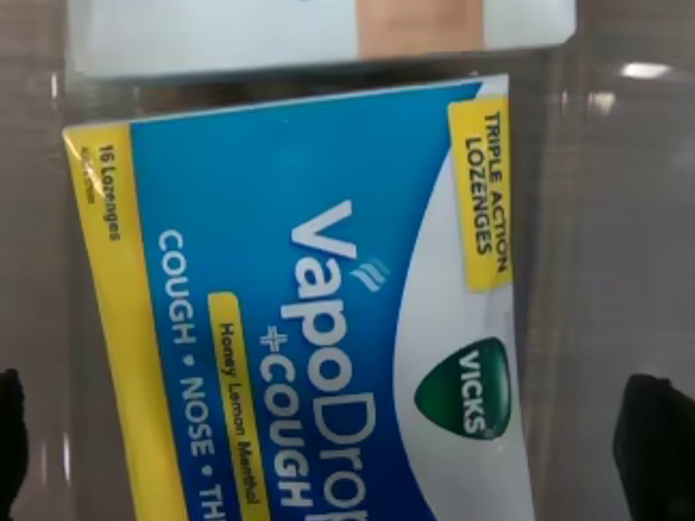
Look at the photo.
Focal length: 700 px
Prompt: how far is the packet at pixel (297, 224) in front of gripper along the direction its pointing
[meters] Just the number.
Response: 0.031

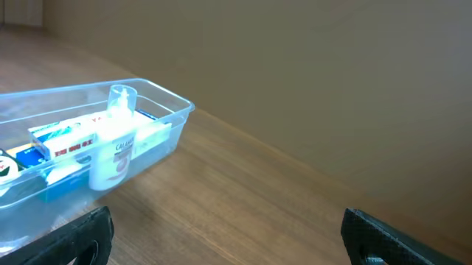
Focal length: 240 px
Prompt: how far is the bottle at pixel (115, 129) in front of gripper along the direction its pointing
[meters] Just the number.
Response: 0.196

